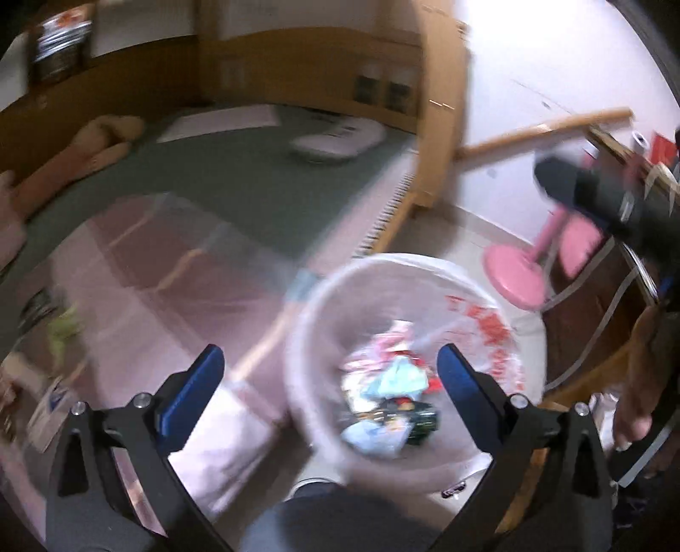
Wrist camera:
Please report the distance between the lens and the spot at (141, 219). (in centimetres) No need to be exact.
45 centimetres.

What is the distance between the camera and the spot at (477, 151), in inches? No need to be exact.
36 inches.

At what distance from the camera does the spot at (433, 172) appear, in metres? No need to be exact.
0.61 metres.

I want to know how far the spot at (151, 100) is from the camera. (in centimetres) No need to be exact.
96 centimetres.

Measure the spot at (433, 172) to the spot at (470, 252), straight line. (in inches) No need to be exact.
24 inches.

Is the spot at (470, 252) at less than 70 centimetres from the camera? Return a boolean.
False

